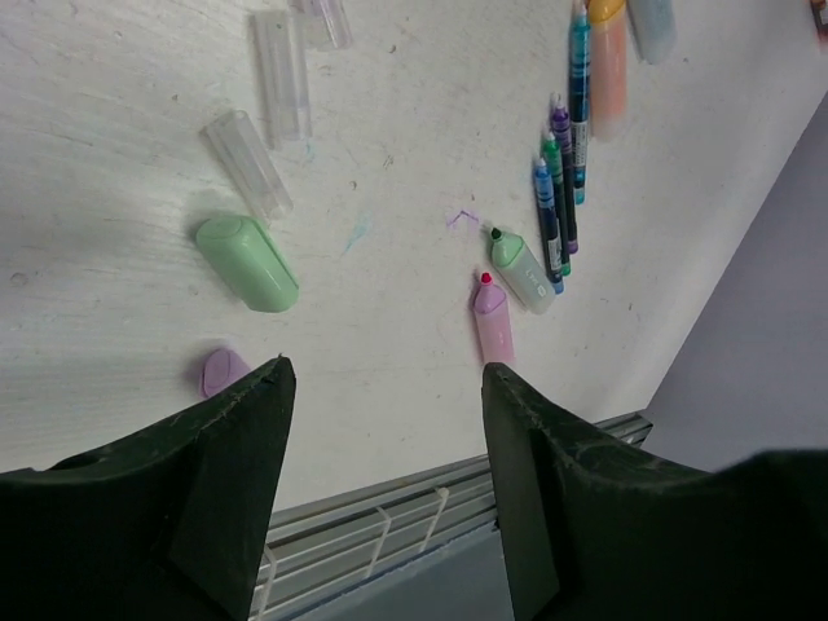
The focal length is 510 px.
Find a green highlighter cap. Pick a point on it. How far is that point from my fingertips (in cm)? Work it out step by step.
Where the fingertips would meet: at (386, 372), depth ≈ 14.9 cm
Green highlighter cap: at (234, 242), depth ≈ 17.3 cm
Ahead = object depth - fingertip depth = 17.3 - 14.9 = 2.4 cm
Right of the fingertips ≈ -5.3 cm
Down from the fingertips ≈ -4.2 cm
Total distance = √(ahead² + right² + down²) = √(2.4² + (-5.3)² + (-4.2)²) = 7.2 cm
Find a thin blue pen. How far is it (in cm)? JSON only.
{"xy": [550, 238], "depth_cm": 33.4}
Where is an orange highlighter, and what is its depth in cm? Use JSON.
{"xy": [608, 29], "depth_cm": 26.3}
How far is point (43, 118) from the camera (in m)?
0.139
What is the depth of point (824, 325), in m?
0.658
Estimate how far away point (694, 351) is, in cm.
76.3
